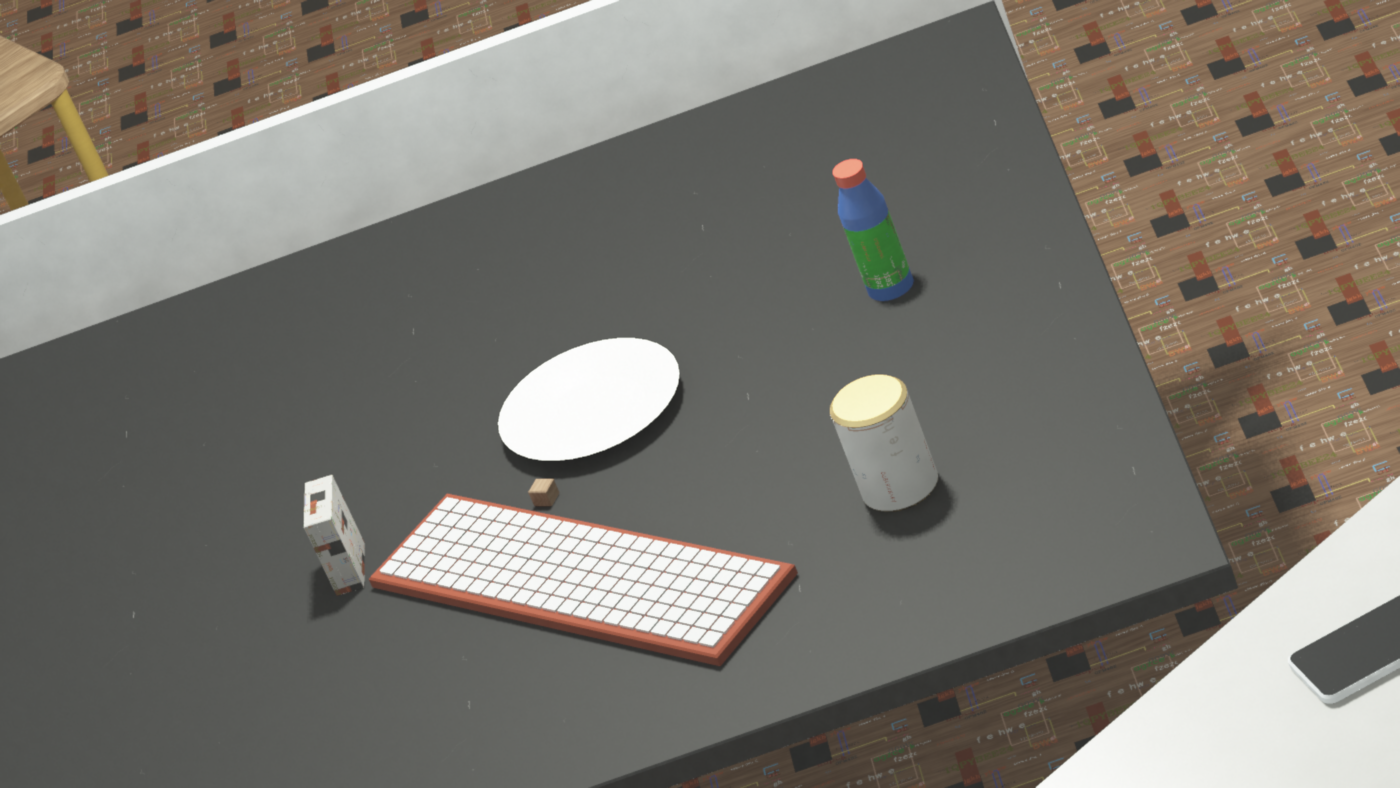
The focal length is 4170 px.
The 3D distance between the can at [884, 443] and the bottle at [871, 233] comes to 1 foot.
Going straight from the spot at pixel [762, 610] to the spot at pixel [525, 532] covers 1 foot.
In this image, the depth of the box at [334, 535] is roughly 13 feet.
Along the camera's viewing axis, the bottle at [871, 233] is 13 feet out.
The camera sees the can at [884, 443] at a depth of 13 feet.
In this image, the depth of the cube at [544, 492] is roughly 13 feet.
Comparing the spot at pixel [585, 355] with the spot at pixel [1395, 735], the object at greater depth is the spot at pixel [585, 355].
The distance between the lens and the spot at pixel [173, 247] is 15 feet.
